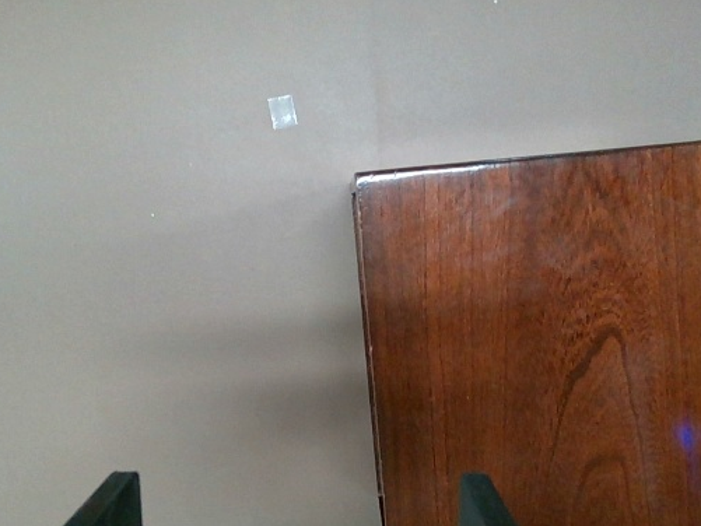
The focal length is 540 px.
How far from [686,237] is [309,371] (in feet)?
1.167

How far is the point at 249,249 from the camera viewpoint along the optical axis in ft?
1.788

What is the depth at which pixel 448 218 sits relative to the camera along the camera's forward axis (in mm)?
341

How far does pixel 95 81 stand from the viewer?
52.2 cm

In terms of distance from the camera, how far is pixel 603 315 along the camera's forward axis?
351 millimetres

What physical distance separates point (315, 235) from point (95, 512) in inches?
16.99

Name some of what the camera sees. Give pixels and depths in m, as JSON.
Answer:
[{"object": "box", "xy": [565, 365], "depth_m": 0.354}]

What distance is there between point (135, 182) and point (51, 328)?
176mm

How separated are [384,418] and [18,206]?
42.7cm

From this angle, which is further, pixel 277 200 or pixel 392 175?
pixel 277 200

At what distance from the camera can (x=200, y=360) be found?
0.555m

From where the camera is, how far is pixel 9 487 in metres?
0.564

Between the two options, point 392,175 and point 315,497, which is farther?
point 315,497

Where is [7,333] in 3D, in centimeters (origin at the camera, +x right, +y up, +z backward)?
(-35.7, -7.3, -54.6)

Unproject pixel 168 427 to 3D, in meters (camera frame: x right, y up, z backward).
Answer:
(-0.194, -0.175, -0.562)

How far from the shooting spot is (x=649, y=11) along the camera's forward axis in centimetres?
53.3

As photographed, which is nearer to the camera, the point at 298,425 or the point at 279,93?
the point at 279,93

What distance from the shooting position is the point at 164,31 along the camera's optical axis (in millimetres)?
519
